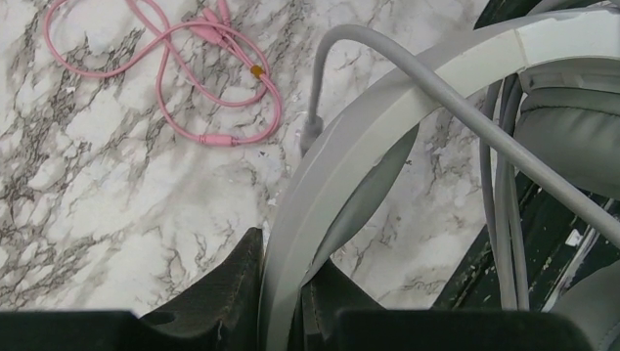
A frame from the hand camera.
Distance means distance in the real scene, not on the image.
### How far would I have to move to get from the spot at column 469, row 211 to the spot at column 78, row 303 in a straight line?
37.5 centimeters

### At what distance from the camera does the spot at column 119, row 194 appear?
39.4 centimeters

### Give the range difference of the spot at column 78, row 303 relative to the spot at column 505, row 183.
22.4 centimeters

### the depth at the spot at column 394, row 8?
42.0 centimeters

### Please determine how far apart the spot at column 394, row 8 and the spot at column 346, row 218 are.
37.3 centimeters

### Report the depth value at the spot at column 346, row 218.
9.8 centimeters

### So how far away from us is the spot at column 428, row 302 in this picture?
39.0 centimeters

### What's the range from the camera to the spot at column 469, row 211?
40.0 centimeters

